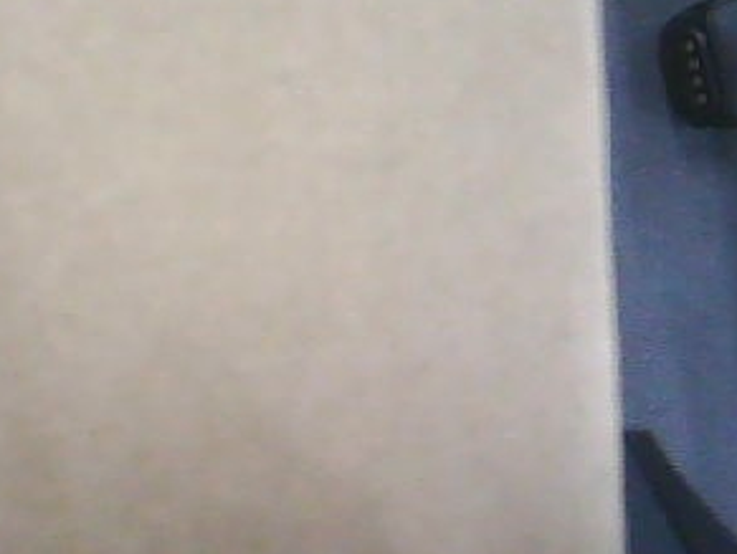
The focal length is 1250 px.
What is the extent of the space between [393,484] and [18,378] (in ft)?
0.07

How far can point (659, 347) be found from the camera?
17.76 inches

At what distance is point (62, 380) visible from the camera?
7.3 centimetres

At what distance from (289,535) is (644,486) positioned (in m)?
0.03

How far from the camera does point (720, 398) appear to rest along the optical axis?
47.3 centimetres

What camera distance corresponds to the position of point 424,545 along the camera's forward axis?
0.08 meters

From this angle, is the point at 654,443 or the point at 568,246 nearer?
the point at 568,246

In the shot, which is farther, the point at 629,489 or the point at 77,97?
the point at 629,489

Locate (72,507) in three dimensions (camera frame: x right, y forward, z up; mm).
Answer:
(-17, 74, -14)

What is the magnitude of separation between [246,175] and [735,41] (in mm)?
399

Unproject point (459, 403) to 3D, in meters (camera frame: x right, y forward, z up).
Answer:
(0.005, 0.077, -0.007)

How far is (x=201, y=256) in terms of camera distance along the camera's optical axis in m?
0.07

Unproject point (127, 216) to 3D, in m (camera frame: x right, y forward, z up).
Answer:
(-0.014, 0.072, 0.003)

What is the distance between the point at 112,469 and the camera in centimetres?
7.4

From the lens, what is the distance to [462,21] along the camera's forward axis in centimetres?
7.4

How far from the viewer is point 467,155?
7.5 cm

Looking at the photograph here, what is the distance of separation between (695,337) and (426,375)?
0.40 meters

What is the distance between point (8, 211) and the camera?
0.07m

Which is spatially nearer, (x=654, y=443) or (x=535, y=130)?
(x=535, y=130)
